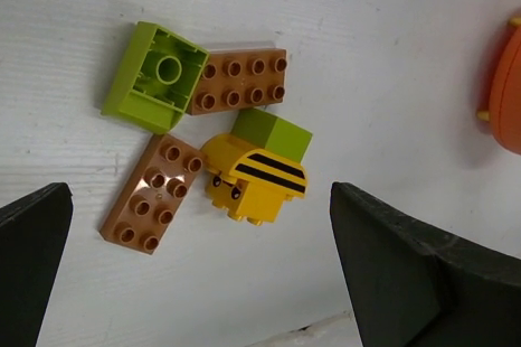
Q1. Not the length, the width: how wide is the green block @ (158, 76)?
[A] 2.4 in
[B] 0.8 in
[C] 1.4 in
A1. C

